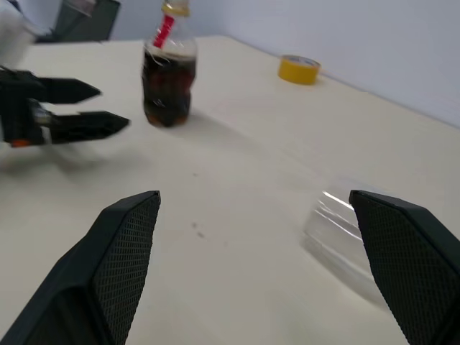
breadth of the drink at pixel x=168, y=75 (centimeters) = 6
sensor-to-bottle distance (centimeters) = 32
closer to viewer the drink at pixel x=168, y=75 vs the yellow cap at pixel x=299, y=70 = drink
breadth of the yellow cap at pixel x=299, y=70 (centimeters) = 8
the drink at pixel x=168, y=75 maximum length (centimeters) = 9
